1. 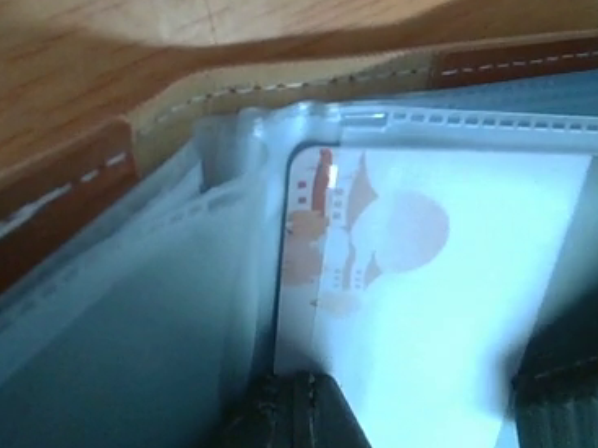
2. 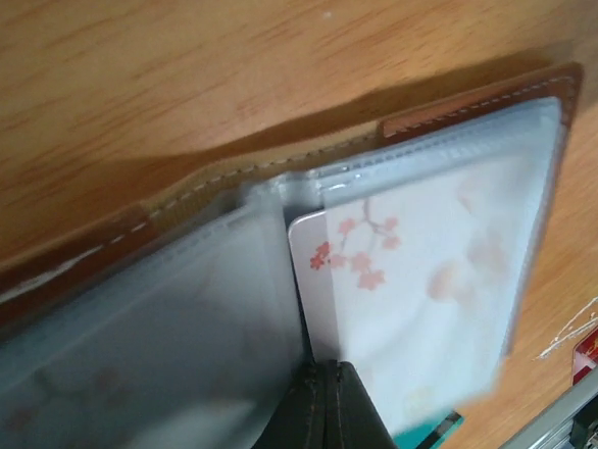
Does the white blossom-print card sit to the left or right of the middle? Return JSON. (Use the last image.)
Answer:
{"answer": "right"}
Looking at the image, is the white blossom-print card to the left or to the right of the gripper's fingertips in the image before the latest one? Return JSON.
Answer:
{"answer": "right"}
